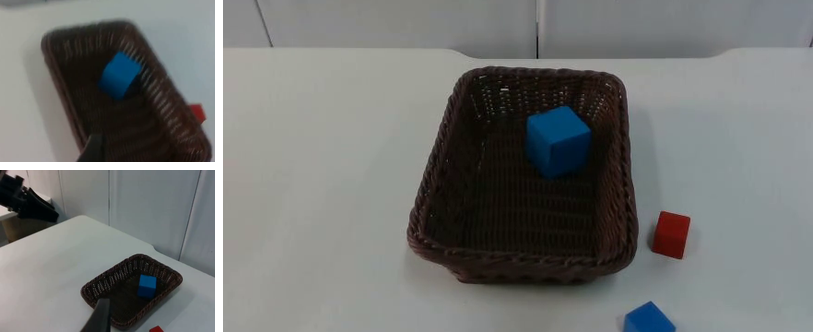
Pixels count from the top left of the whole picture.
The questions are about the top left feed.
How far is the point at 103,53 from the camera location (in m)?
0.544

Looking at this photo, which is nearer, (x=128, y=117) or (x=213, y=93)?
(x=128, y=117)

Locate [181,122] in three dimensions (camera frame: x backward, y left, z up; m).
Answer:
(-0.457, -0.118, -0.067)

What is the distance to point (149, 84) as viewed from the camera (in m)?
0.502

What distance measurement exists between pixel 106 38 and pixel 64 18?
12.5 centimetres

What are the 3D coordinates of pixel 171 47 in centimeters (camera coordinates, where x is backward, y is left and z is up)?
(-62.2, -14.1, 7.4)

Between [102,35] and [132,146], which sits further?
[102,35]

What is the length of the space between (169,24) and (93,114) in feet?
1.043

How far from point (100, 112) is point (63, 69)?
0.346 ft

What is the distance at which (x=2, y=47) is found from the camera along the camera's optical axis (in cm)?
52.0

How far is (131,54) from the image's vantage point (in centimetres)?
53.4

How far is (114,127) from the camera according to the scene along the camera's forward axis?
466mm

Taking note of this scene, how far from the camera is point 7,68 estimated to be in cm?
49.7

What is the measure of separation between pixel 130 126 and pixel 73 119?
119 millimetres

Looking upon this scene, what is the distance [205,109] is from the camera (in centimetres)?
54.5

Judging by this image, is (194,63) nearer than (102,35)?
No

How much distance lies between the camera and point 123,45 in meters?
0.542
